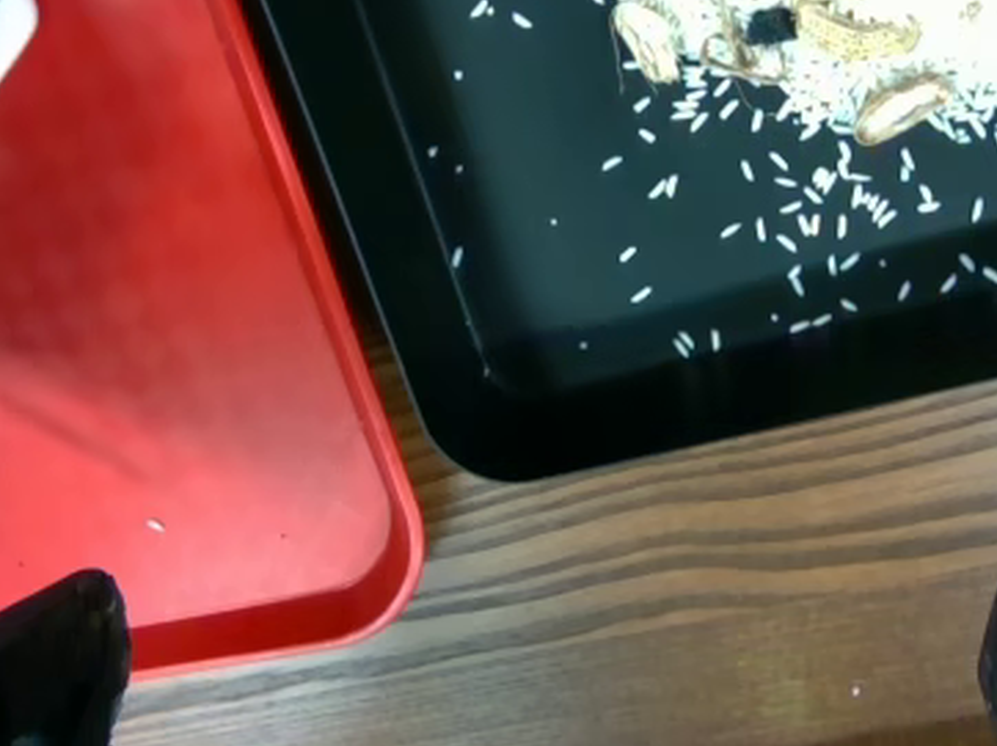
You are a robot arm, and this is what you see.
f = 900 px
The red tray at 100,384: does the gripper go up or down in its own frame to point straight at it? down
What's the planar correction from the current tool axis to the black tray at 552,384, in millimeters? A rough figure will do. 2 left; 72 down
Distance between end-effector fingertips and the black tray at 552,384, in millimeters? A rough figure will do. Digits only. 185
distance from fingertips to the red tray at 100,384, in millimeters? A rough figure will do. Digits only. 255
